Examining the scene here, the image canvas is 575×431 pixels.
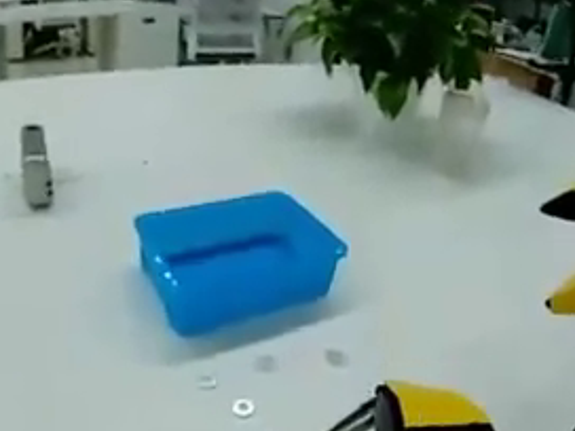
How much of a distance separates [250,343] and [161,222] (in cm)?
14.3

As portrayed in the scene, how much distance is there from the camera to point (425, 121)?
97.4 centimetres

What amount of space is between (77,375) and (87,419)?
4.2 centimetres

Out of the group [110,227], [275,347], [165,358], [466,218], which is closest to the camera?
[165,358]

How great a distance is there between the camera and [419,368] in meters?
0.358

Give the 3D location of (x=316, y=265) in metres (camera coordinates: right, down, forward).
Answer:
(0.026, 0.044, 0.394)

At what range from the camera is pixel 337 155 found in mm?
728

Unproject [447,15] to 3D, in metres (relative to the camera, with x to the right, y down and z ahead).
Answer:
(0.284, -0.316, 0.662)

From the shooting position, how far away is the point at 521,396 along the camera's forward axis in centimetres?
33.6

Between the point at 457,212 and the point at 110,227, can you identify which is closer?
the point at 110,227

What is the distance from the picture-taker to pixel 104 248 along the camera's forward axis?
430 millimetres

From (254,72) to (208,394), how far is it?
100.3 cm

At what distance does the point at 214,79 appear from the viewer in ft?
3.488

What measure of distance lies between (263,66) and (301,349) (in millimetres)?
1025

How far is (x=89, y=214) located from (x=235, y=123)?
1.271ft

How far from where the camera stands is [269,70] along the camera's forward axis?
1.201 metres

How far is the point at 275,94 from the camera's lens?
99.7 centimetres

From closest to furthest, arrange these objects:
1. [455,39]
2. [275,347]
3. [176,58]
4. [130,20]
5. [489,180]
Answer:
1. [275,347]
2. [455,39]
3. [489,180]
4. [130,20]
5. [176,58]

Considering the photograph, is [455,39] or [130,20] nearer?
[455,39]

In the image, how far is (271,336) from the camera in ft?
1.212

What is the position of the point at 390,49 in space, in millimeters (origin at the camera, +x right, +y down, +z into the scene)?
(183, -268, 701)

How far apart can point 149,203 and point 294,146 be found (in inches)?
11.89

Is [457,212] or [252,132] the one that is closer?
[457,212]
